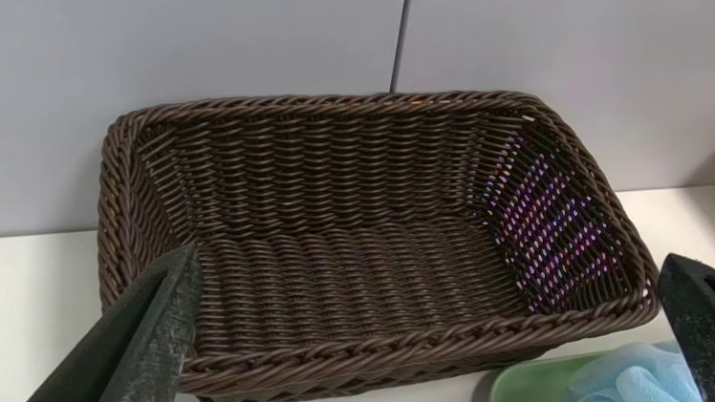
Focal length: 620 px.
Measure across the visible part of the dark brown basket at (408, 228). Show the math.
True span ≈ 29.7 cm
Edges: (99, 269), (618, 203)
Apparent span = √((618 − 99)² + (269 − 203)²) = 523 px
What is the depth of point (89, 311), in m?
0.401
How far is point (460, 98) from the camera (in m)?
0.422
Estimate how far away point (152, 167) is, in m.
0.378
